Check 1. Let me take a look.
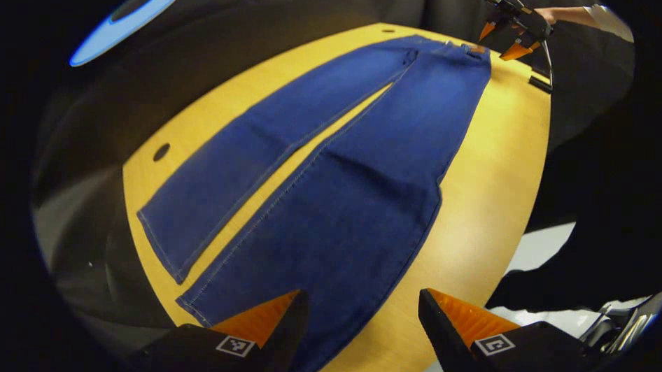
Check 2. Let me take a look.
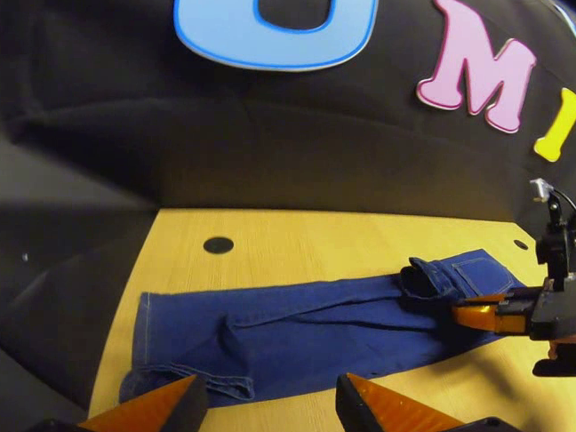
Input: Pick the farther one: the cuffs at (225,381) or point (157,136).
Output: point (157,136)
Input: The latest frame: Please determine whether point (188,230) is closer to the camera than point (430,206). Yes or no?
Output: Yes.
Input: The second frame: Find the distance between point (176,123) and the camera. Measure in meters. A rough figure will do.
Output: 0.41
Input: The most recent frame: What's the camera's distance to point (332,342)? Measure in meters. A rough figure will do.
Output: 0.33
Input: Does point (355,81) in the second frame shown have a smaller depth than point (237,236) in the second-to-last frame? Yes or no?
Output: No.
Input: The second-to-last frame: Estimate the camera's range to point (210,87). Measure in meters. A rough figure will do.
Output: 0.49
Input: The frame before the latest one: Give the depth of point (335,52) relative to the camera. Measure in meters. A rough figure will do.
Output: 0.55
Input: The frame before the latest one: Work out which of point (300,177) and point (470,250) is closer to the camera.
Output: point (470,250)
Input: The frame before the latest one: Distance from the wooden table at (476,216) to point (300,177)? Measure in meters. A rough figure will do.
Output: 0.22
